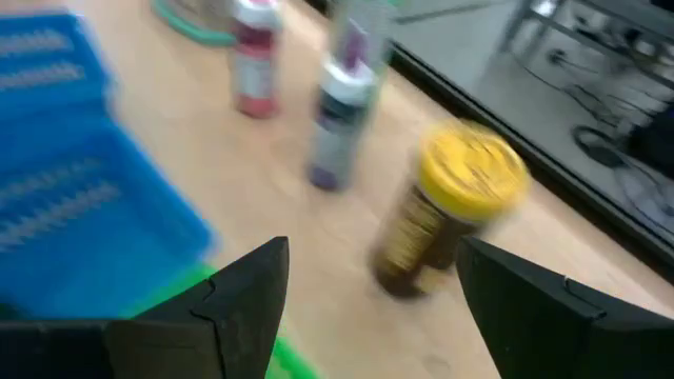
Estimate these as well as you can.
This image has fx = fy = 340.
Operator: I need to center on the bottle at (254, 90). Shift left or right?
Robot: left
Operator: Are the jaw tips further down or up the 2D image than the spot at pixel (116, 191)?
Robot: down
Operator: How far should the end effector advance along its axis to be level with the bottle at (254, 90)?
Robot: 198 mm
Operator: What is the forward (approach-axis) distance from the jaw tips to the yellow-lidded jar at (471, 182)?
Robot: 37 mm
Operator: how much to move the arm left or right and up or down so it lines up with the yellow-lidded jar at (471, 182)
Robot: right: 44 mm and up: 11 mm
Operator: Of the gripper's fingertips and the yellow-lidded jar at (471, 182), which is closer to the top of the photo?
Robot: the yellow-lidded jar at (471, 182)
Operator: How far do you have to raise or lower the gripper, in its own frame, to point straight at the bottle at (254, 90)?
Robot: up: 37 mm
